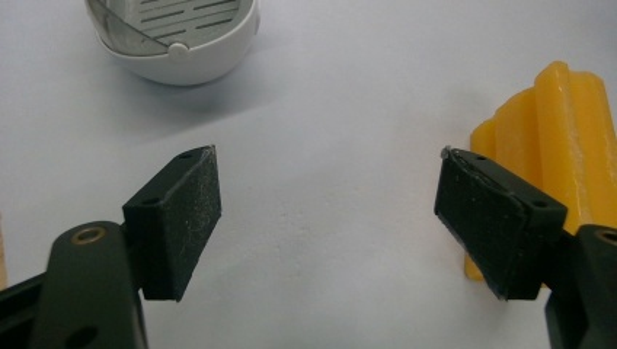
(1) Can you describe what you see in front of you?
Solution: My two black gripper fingers are open above a plain pale surface. A yellow-orange ridged object sits on the right, partly behind one finger, and a rounded, light grey object with a slotted top is partly in view at the top left.
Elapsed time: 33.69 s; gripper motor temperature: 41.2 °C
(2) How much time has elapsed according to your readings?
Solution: The elapsed time is 33.69 s.
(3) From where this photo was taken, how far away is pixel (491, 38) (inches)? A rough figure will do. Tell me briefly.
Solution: Roughly 11 inches from the viewpoint.
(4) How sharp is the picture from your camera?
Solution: Slightly soft and grainy
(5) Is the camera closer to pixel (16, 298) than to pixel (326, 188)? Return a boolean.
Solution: True
